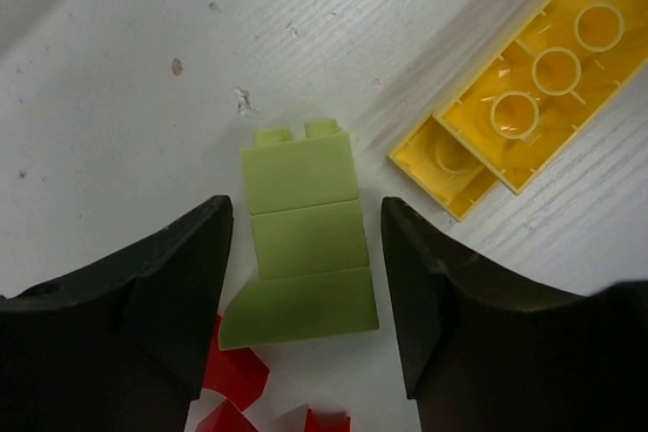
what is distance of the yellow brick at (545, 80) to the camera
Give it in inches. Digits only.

4.9

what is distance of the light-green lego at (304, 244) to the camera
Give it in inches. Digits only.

5.0

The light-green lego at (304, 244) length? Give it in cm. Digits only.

3.0

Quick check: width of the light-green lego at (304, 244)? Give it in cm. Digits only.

1.8

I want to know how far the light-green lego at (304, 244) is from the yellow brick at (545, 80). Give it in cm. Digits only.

7.9

